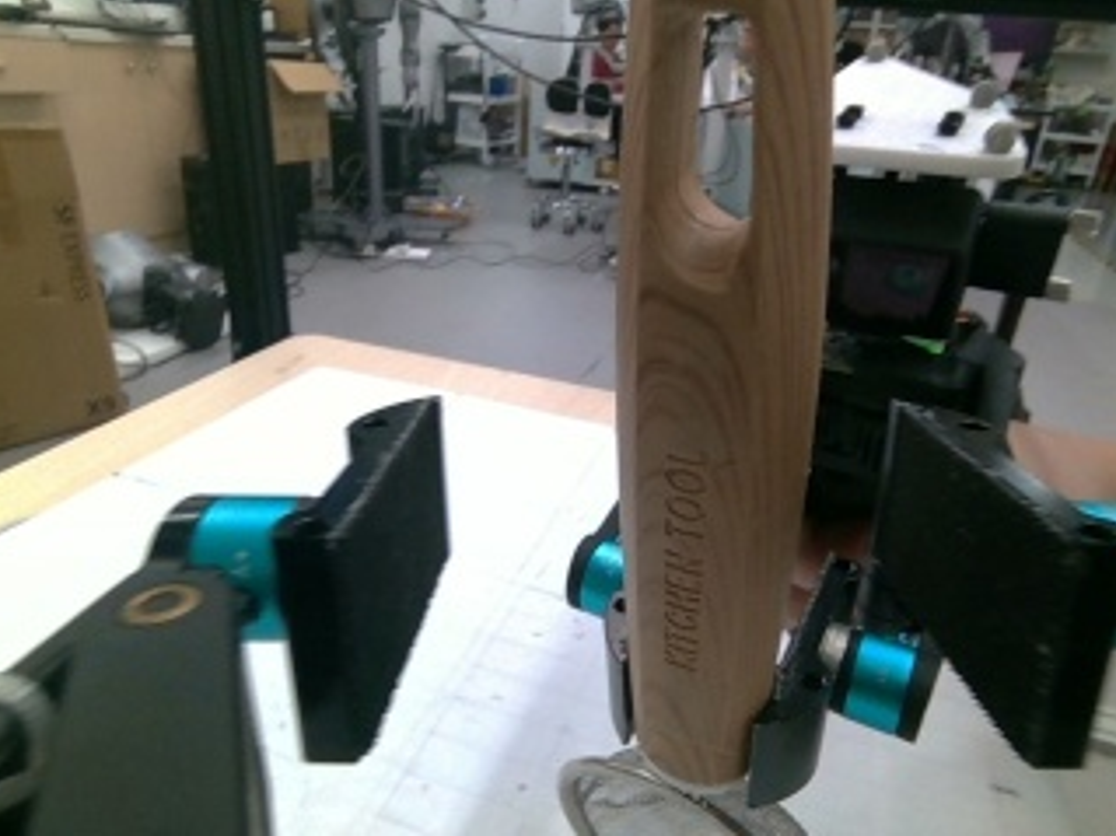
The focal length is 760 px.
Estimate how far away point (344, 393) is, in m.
0.577
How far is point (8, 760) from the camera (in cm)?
5.9
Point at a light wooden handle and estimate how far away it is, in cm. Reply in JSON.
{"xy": [722, 278], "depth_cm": 7.7}
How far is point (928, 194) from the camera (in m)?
0.159
